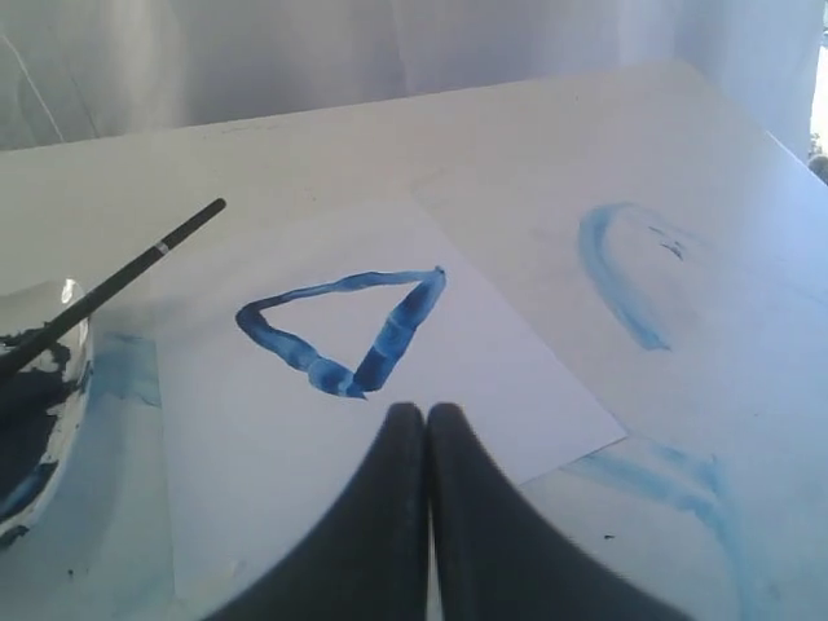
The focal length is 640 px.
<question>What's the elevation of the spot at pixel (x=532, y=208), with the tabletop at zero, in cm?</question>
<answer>0.0</answer>
